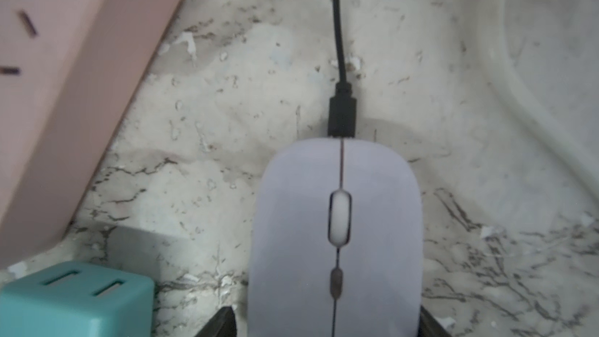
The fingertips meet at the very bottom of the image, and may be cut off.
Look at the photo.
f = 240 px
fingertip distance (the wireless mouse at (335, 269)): 1.2 in
